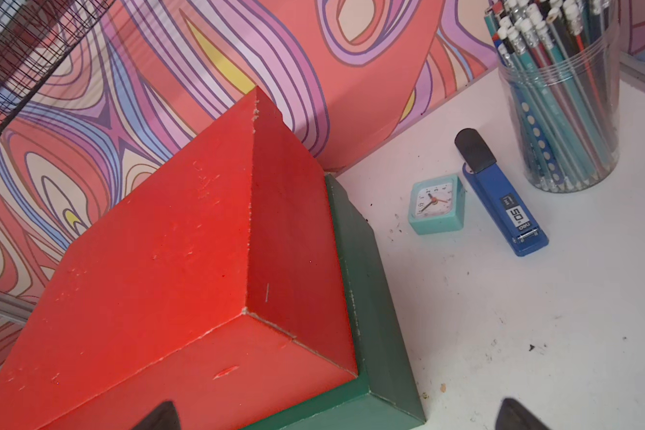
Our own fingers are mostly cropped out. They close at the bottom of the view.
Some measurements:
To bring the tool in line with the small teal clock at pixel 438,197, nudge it right.
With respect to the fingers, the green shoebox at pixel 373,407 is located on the right.
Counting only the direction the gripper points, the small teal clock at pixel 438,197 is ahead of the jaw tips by 13.0 inches.
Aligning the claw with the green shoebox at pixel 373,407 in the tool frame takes 0.9 inches to the right and 5.5 inches down.
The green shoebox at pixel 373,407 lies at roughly 10.0 inches from the camera.
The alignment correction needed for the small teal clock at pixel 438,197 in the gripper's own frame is 4.8 inches to the right and 2.4 inches down.
